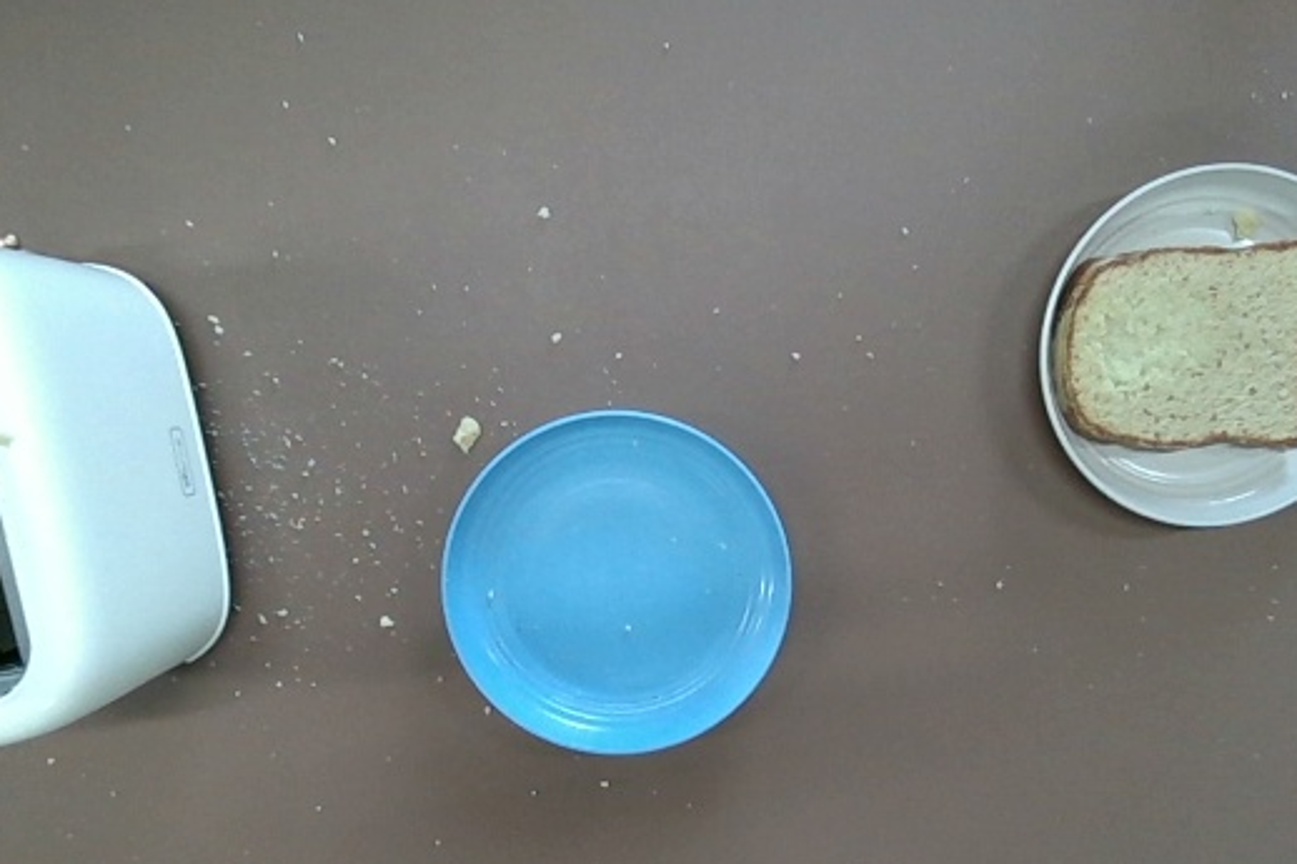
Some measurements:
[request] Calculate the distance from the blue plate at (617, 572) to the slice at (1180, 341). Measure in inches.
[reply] 13.3in.
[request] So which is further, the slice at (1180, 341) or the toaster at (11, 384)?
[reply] The slice.
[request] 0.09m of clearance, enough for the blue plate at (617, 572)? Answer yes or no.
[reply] No.
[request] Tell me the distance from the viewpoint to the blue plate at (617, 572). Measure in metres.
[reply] 0.565m.
